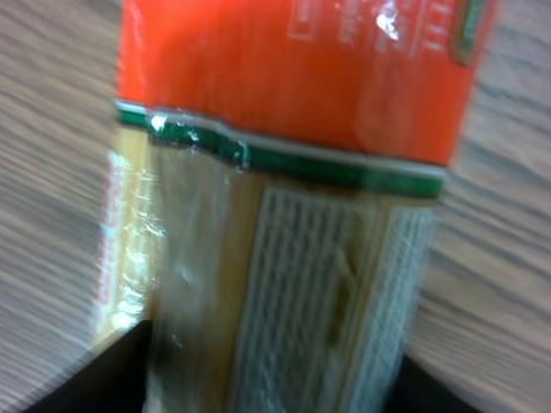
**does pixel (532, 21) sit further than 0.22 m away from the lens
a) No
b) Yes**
a

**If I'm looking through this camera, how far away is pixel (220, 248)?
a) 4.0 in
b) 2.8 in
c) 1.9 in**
b

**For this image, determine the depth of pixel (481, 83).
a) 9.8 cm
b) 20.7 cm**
a

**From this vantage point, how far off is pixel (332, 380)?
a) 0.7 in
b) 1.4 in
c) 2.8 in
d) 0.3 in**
c

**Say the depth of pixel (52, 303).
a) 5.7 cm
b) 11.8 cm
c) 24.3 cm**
b

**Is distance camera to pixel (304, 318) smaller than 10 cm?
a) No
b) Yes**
b

